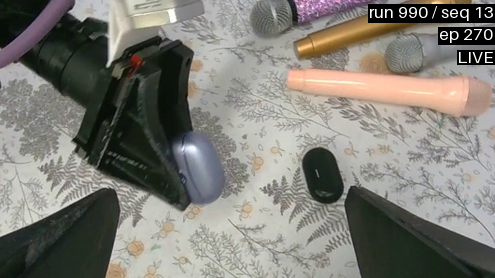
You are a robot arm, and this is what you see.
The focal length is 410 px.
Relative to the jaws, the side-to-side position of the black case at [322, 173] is 101mm to the right.
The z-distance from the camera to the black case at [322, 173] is 454mm.
